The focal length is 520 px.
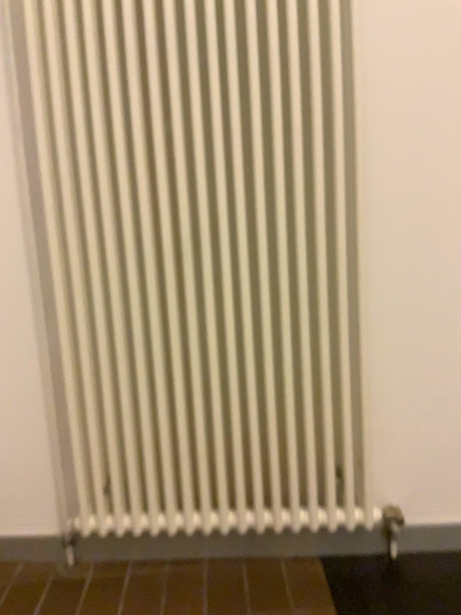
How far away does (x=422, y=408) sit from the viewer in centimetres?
138

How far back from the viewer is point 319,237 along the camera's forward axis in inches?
51.2

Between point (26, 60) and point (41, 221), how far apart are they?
0.39m

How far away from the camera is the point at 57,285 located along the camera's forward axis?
4.47 feet

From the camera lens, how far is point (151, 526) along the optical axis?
1450 mm

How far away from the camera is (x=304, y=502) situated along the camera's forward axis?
1351mm

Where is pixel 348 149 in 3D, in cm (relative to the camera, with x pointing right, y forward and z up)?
(28, 125, 36)

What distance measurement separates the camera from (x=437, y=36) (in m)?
1.24

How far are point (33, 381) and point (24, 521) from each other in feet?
1.39

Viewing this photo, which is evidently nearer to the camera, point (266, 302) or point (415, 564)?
point (266, 302)

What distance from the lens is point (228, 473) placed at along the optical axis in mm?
1435

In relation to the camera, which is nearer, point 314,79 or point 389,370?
point 314,79

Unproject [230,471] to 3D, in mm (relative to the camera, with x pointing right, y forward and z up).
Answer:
(3, 1434, -467)

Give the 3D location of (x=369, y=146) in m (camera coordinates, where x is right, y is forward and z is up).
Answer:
(0.34, 1.28, 0.38)

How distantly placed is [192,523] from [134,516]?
16 cm

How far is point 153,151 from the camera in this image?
4.04 feet

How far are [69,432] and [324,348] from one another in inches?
28.4

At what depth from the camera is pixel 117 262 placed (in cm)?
134

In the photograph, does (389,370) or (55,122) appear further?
(389,370)

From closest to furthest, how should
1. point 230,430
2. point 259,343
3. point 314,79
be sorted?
point 314,79 → point 259,343 → point 230,430

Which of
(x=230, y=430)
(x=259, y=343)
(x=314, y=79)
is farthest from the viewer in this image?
(x=230, y=430)

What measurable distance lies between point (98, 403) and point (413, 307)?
85 centimetres

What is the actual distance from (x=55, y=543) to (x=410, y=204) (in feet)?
4.42
